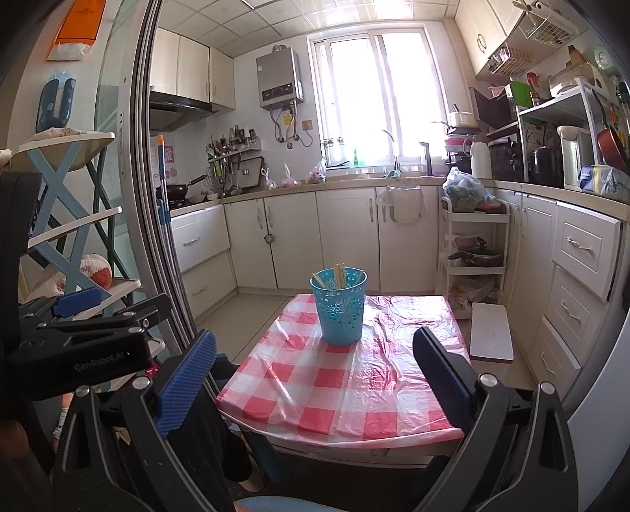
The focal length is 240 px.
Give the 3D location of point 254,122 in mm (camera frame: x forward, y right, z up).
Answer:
(1889, -546, 1279)

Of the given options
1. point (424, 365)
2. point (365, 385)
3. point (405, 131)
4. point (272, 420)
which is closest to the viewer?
point (424, 365)

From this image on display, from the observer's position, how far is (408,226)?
1344mm

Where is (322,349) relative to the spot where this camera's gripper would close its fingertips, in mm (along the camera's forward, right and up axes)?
(424, 17, -167)

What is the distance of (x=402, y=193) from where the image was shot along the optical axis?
116.6cm

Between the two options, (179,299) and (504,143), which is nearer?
(179,299)

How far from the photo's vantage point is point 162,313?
5.50 inches

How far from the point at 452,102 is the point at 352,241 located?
1.450 m

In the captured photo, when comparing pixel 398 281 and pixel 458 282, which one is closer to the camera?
pixel 458 282

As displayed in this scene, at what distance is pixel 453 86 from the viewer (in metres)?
1.328

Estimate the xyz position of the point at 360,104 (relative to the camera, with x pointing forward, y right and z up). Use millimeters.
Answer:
(1686, 380, 1331)

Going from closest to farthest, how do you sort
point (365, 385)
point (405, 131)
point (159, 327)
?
point (365, 385) → point (159, 327) → point (405, 131)

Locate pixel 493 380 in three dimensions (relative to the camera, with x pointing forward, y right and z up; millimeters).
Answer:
(64, 67, -44)

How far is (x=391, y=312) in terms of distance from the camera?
0.660 m

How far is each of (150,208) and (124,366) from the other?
1.909ft

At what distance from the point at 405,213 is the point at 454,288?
501 millimetres

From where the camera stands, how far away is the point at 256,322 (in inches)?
58.97

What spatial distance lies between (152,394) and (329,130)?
2133 mm

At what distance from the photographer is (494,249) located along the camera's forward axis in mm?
1055

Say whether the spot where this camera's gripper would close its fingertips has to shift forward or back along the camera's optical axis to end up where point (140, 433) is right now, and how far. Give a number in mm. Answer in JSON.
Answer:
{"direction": "back", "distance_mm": 86}

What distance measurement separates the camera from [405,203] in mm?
1187

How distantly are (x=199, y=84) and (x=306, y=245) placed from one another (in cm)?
162.5

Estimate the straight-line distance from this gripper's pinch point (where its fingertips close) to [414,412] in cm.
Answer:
34.2

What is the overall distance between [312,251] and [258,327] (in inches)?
23.50

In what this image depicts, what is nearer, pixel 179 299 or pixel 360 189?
pixel 179 299

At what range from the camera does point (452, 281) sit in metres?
1.167

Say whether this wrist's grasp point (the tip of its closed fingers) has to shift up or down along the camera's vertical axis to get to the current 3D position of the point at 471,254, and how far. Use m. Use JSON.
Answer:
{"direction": "up", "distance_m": 0.082}
